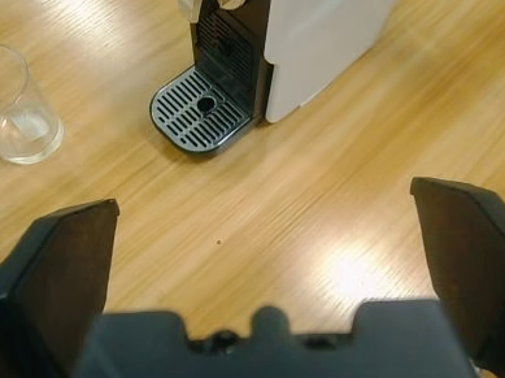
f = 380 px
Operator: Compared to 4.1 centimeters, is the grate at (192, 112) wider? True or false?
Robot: True
